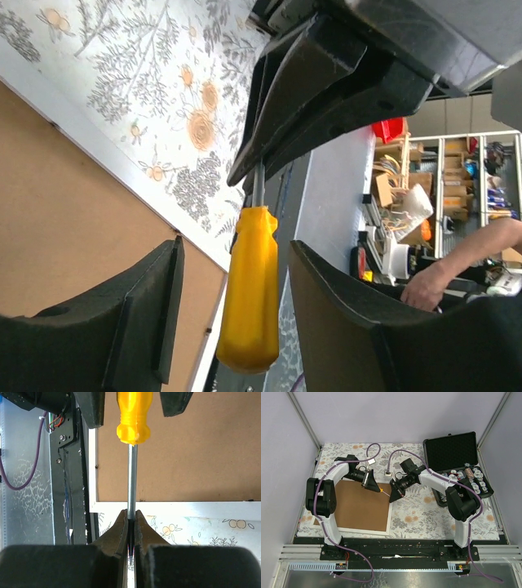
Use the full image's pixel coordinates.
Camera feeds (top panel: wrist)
Operator: Hey, how wide's the yellow handle at 251,286 (cm)? Tell me briefly.
Robot: The physical width of the yellow handle at 251,286 comes out to 1.8 centimetres.
Operator: Give me the longest visible dimension of the yellow handle at 251,286. (Unit: cm) Tell me briefly.
Robot: Measured end to end, the yellow handle at 251,286 is approximately 6.1 centimetres.
